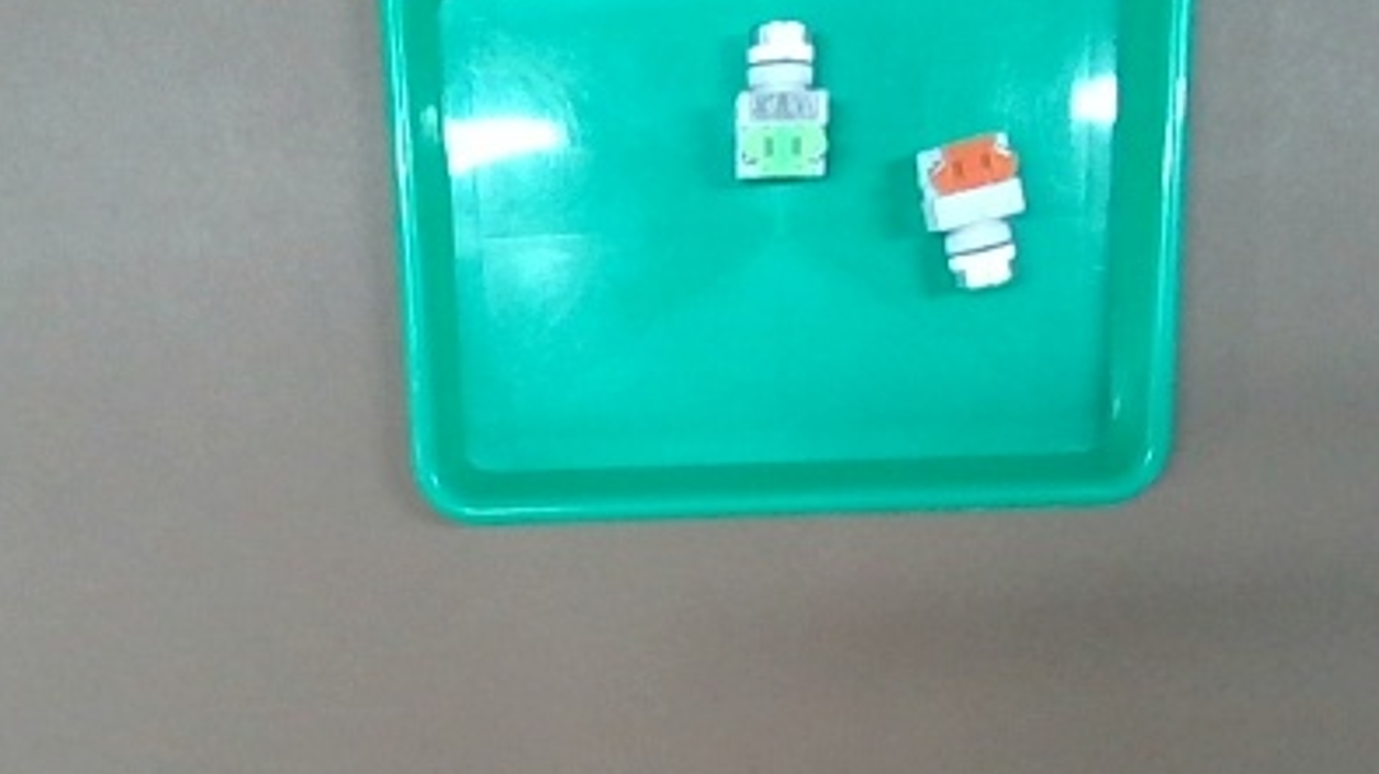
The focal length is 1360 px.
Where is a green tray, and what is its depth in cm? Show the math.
Position in the image: (649, 330)
Endpoints: (402, 226), (1182, 195)
Span in the image = √((1182 - 402)² + (226 - 195)²) = 781 px
Physical span ≈ 33.5 cm
Depth = focal length · physical span / span in the image = 1360 · 33.5 / 781 = 58.3 cm
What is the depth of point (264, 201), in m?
0.607
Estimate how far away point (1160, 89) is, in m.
0.568
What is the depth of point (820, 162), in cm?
57.1
